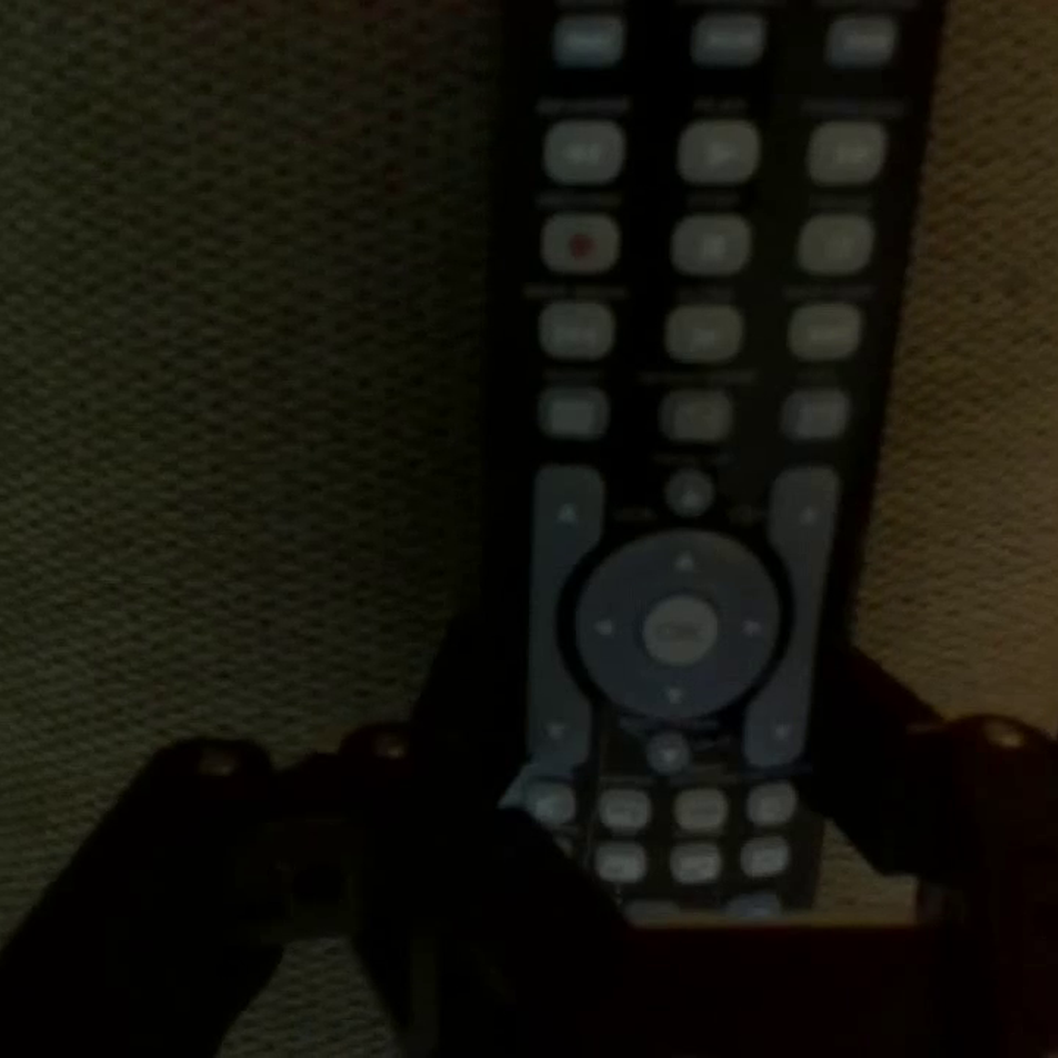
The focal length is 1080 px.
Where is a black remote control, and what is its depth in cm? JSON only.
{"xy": [711, 119], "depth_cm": 12.3}
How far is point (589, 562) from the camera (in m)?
0.139
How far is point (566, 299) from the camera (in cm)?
12.9
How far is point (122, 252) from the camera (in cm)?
15.6
